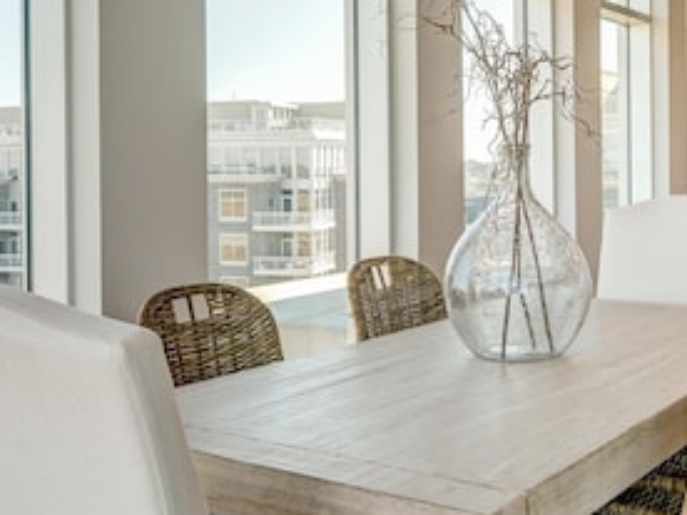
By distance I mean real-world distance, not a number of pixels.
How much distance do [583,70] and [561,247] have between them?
336cm

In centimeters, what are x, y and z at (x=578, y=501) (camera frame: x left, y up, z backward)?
(-33, -34, -137)

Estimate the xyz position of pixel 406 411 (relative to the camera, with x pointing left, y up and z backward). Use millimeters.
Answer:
(-109, -254, -1666)

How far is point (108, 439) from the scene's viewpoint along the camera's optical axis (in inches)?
42.4

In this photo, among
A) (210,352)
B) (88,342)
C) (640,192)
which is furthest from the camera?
(640,192)

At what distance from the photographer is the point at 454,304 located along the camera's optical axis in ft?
6.64

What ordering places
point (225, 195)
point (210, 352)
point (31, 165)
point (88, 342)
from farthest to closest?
point (225, 195) → point (31, 165) → point (210, 352) → point (88, 342)

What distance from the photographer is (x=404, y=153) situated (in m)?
3.91

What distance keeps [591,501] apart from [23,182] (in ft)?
6.33

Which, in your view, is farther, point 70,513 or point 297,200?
point 297,200

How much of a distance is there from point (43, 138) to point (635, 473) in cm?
189

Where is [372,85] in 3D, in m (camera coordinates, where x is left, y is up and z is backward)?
(-0.11, 0.69, -3.88)

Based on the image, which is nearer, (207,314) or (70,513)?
(70,513)

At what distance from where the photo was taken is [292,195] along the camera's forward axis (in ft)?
11.9

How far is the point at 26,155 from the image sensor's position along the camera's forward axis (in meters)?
2.80

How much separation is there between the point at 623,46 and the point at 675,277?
3.55 m

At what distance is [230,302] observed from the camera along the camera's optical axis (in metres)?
2.31

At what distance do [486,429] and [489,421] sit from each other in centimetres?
4

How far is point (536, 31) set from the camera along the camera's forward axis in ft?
16.4

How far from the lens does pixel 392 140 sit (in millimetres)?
3902

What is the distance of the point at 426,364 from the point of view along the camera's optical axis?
2.02 metres

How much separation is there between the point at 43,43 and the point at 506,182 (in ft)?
4.72
